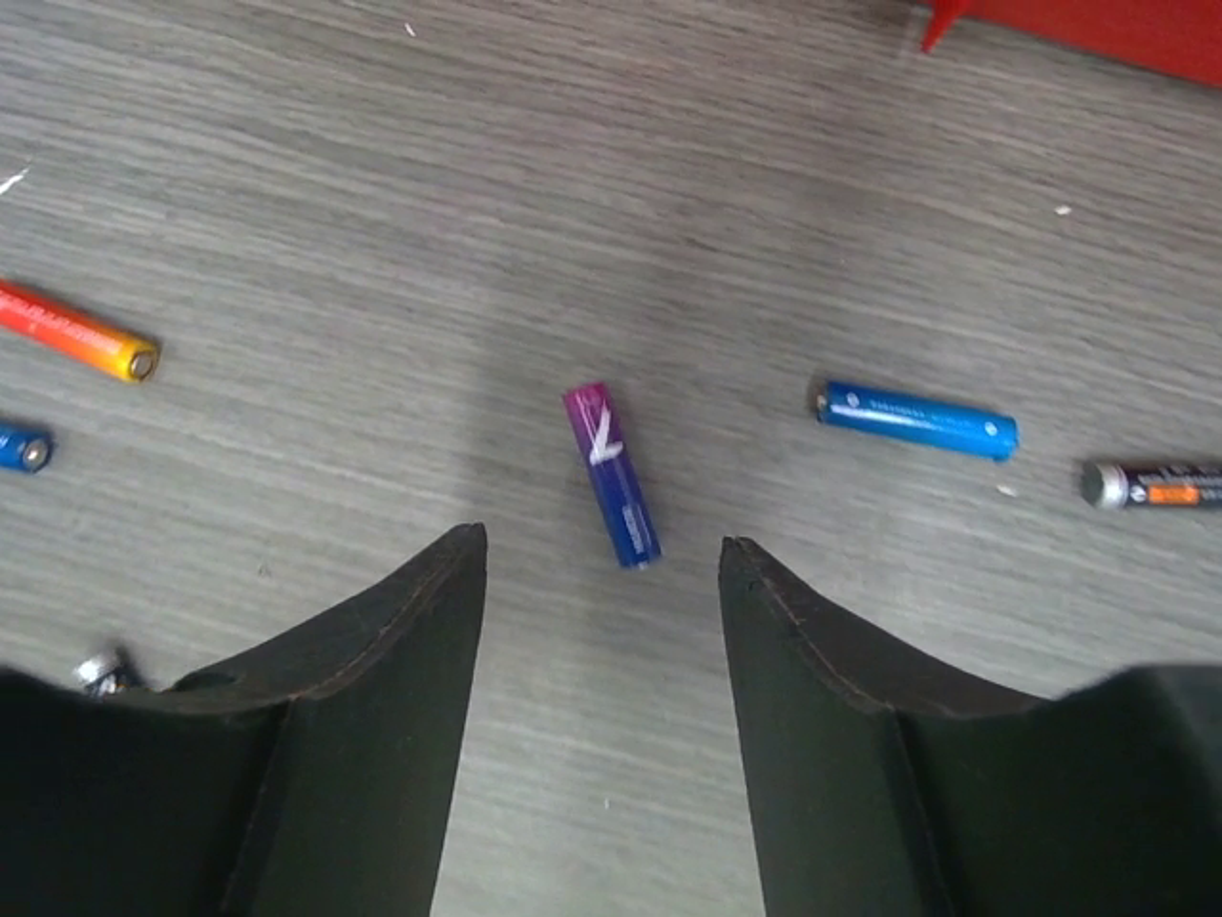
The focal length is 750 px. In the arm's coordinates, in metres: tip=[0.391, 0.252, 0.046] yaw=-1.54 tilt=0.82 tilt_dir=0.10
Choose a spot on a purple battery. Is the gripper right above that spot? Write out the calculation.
Purple battery: pixel (592, 411)
Going straight down, the gripper lands at: (608, 532)
Gap right in the image ≈ -0.003 m
Gap up in the image ≈ 0.027 m
Image right, in the arm's axes = (cos(yaw), sin(yaw)) = (cos(-1.54), sin(-1.54)) = (0.031, -1.000)
Image up, in the arm's axes = (-sin(yaw), cos(yaw)) = (1.000, 0.031)
Move = gap right * image right + gap up * image up = -0.003 * (0.031, -1.000) + 0.027 * (1.000, 0.031) = (0.027, 0.004) m
Target = tip + move = (0.391, 0.252) + (0.027, 0.004) = (0.418, 0.256) m
Distance to move = sqrt(0.027^2 + 0.004^2) = 0.027 m
Lined up (within 0.02 m)? 0.027 >= 0.02, so no
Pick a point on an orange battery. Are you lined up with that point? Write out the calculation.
Orange battery: pixel (58, 325)
Going straight down, the gripper lands at: (608, 532)
Gap right in the image ≈ -0.129 m
Gap up in the image ≈ 0.046 m
Image right, in the arm's axes = (cos(yaw), sin(yaw)) = (cos(-1.54), sin(-1.54)) = (0.031, -1.000)
Image up, in the arm's axes = (-sin(yaw), cos(yaw)) = (1.000, 0.031)
Move = gap right * image right + gap up * image up = -0.129 * (0.031, -1.000) + 0.046 * (1.000, 0.031) = (0.042, 0.130) m
Target = tip + move = (0.391, 0.252) + (0.042, 0.130) = (0.433, 0.382) m
Distance to move = sqrt(0.042^2 + 0.130^2) = 0.137 m
Lined up (within 0.02 m)? 0.137 >= 0.02, so no
